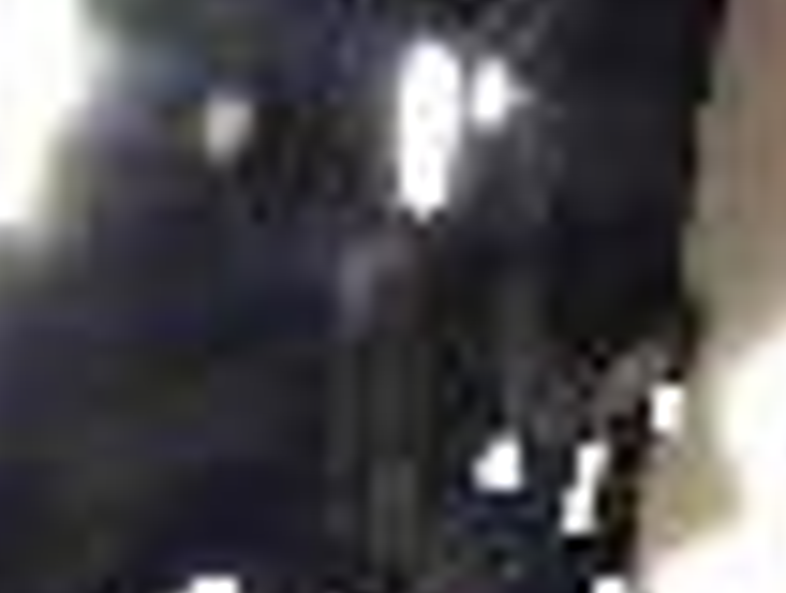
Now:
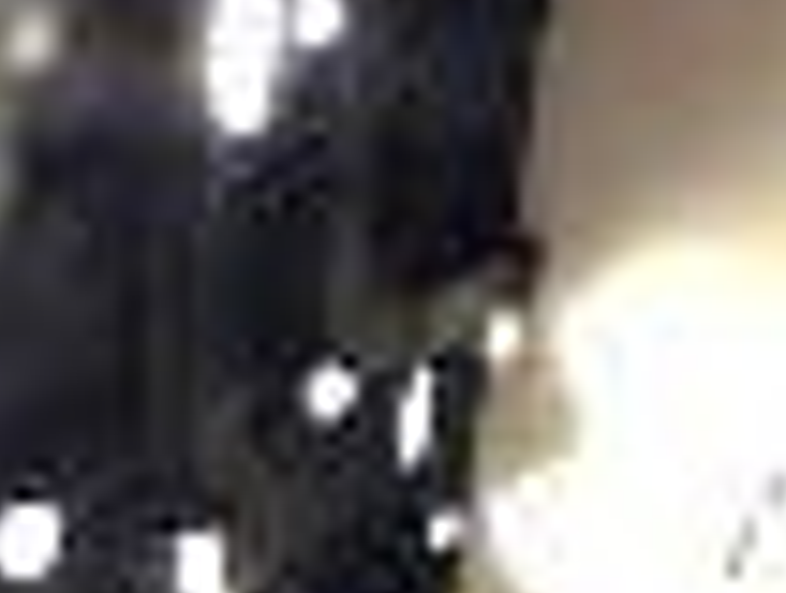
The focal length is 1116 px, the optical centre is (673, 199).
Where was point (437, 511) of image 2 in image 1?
[600, 581]
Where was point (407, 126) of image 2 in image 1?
[577, 202]
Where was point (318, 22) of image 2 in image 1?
[493, 100]
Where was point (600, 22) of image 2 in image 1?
[751, 88]
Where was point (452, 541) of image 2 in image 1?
out of view
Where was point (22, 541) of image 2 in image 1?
out of view
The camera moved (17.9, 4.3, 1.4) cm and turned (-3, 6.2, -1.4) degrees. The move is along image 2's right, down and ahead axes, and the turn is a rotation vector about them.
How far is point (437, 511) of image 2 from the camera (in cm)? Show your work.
Same point in image 1: (600, 581)
Lens distortion: too large to triangulate
Depth by eye ≈ 585.5 cm
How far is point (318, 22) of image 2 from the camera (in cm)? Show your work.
Same point in image 1: (493, 100)
Lens distortion: too large to triangulate
Depth by eye ≈ 439.9 cm
